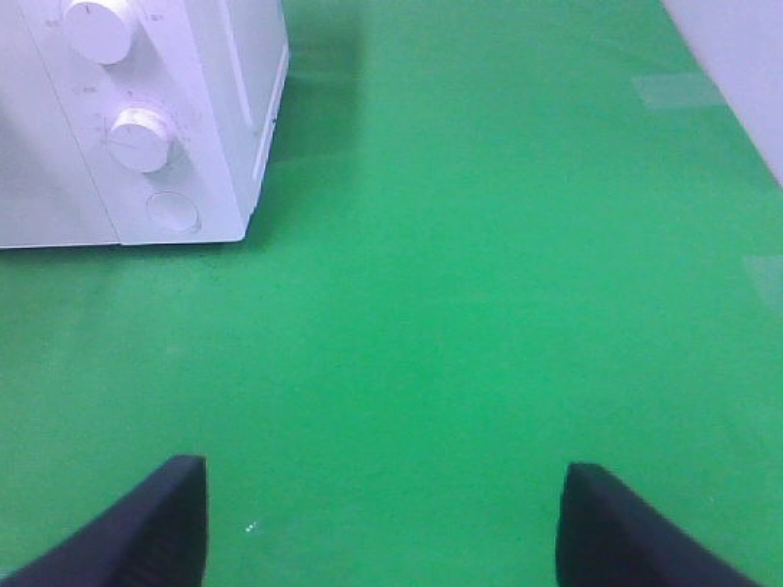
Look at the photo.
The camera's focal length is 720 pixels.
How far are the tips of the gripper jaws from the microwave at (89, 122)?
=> Approximately 410 millimetres
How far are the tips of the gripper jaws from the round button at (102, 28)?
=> Approximately 365 millimetres
